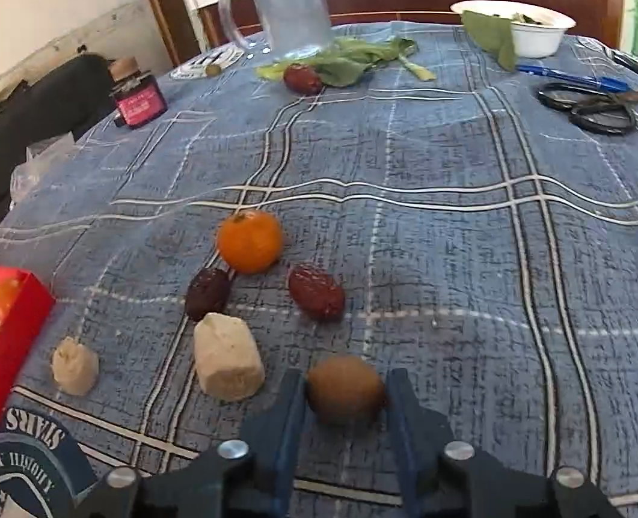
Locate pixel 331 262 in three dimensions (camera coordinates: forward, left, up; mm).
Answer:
(167, -5, -2)

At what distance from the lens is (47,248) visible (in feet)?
0.819

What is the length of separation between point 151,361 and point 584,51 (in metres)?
0.556

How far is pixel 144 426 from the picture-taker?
0.129 meters

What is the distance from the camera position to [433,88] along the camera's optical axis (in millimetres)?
286

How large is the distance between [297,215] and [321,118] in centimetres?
11.7

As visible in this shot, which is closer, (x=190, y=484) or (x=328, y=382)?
(x=190, y=484)

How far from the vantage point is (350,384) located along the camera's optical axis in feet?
0.355

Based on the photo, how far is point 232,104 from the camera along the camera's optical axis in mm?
341

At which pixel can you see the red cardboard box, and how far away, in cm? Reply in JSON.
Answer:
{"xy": [24, 314], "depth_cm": 17.5}

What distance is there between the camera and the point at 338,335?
0.141m

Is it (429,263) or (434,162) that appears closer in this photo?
(429,263)

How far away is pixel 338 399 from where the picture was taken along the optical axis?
107 mm

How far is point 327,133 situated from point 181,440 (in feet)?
0.700

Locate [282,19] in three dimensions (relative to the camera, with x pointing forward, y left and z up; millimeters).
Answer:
(348, 44, 267)

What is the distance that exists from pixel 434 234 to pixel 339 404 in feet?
0.306

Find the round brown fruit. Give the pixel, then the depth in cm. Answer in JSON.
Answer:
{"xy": [346, 389], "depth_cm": 10.8}

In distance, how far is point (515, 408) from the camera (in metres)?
0.104

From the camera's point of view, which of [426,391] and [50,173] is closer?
[426,391]
